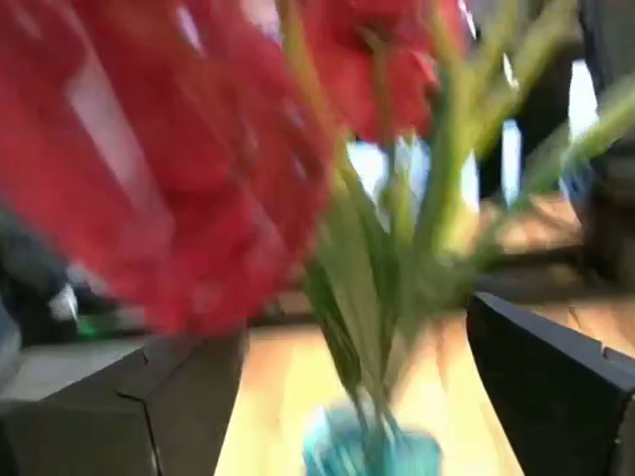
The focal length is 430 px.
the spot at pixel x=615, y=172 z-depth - 303 mm.
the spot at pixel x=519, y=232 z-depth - 471 mm.
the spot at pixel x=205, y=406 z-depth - 79 mm.
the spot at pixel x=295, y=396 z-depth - 371 mm.
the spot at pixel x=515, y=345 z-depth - 84 mm.
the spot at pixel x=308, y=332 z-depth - 432 mm.
